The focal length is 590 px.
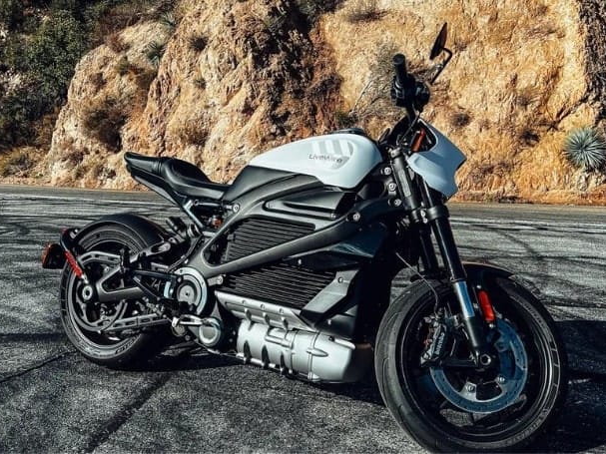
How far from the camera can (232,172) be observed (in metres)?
20.3

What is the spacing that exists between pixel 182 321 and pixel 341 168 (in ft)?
4.02

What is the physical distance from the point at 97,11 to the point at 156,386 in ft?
105

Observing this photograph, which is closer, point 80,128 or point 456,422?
point 456,422

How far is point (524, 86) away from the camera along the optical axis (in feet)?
62.9

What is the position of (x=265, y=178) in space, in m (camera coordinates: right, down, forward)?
(-0.20, -0.26, 3.18)

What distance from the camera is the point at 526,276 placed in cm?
600

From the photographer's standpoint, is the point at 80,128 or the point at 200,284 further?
the point at 80,128

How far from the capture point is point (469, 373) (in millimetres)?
2787

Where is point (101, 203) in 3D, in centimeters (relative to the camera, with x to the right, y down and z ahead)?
(-454, -54, 1329)

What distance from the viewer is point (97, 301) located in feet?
12.2

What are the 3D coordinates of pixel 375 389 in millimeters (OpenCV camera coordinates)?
(406, 907, 3299)

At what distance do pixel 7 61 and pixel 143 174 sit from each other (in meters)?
34.7

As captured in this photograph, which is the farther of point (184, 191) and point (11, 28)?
point (11, 28)

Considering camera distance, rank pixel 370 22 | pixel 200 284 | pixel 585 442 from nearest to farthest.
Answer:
pixel 585 442, pixel 200 284, pixel 370 22

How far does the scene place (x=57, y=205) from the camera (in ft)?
41.2

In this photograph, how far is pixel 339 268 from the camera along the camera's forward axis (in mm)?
2899

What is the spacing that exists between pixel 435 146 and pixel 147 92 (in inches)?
949

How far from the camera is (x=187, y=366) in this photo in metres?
3.61

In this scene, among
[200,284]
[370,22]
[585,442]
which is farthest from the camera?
[370,22]

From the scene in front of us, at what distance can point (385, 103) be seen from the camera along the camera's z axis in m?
20.3

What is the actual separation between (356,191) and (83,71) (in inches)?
1061

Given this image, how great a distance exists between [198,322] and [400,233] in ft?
3.85
